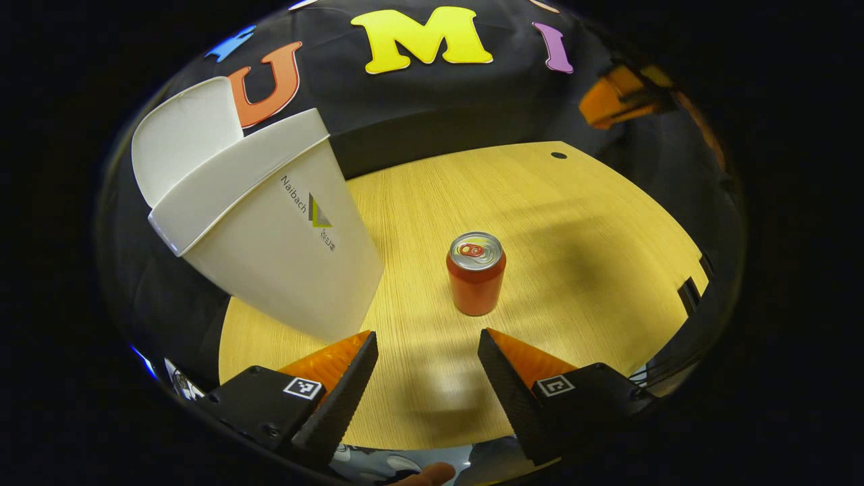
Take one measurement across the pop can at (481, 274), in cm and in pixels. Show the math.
Physical size ≈ 5.2 cm
Opposite edges: (449, 274), (503, 274)
Size in pixels = 503 - 449 = 54 px
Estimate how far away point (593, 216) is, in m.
0.33
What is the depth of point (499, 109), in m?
0.48
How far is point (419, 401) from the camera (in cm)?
18.8
